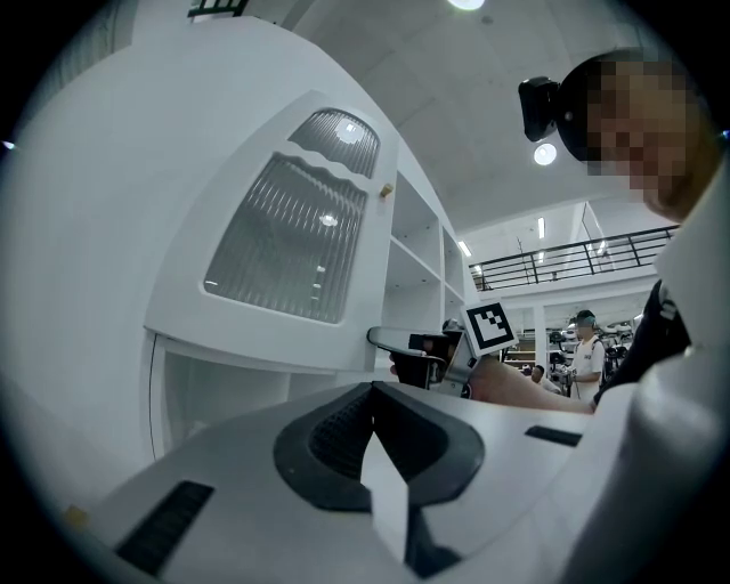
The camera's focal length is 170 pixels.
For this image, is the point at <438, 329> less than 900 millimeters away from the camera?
yes
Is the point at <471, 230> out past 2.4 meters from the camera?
yes
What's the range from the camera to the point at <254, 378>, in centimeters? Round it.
It's about 37 centimeters away.
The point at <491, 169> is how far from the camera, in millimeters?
Around 2937 millimeters.
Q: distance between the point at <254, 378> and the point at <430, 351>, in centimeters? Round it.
Approximately 43 centimeters.
